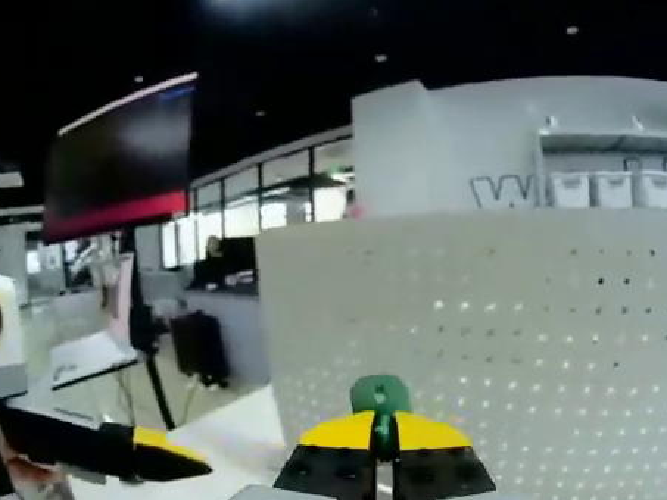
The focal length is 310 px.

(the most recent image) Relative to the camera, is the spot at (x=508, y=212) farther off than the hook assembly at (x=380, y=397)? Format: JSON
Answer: {"estimate": true}
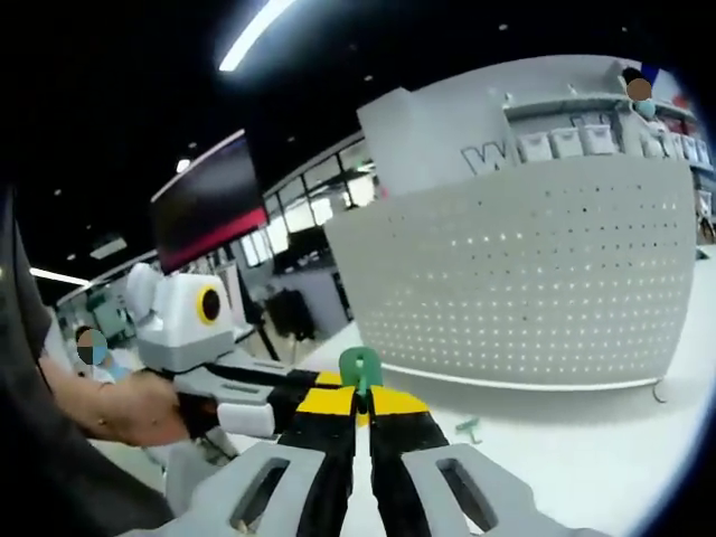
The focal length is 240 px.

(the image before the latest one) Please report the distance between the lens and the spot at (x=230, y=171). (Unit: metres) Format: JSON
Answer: {"estimate_m": 5.03}
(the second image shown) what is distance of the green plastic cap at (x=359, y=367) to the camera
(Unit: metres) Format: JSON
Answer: {"estimate_m": 0.12}
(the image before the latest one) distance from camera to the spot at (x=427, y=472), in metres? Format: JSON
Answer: {"estimate_m": 0.06}
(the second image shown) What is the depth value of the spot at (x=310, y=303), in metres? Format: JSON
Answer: {"estimate_m": 2.70}
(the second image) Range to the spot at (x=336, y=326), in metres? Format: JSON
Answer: {"estimate_m": 2.60}
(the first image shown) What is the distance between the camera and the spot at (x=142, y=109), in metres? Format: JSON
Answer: {"estimate_m": 0.61}
